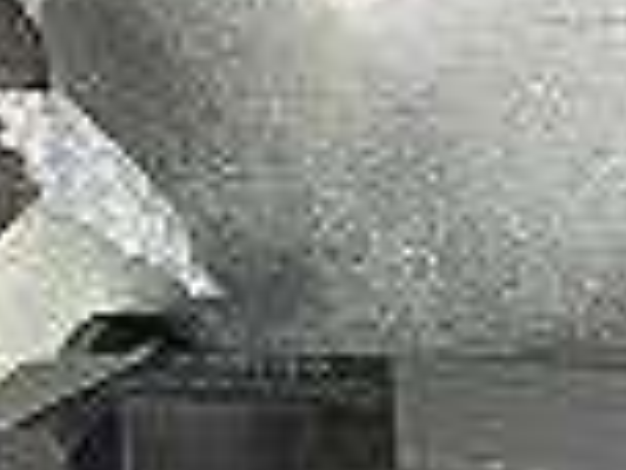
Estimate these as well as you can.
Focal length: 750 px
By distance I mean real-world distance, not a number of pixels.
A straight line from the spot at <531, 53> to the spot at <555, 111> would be 44mm long.
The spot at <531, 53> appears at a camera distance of 519mm.
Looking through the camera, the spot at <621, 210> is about 507mm away.
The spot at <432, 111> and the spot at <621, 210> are 158mm apart.
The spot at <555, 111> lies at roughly 518mm from the camera.
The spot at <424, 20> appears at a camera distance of 562mm.
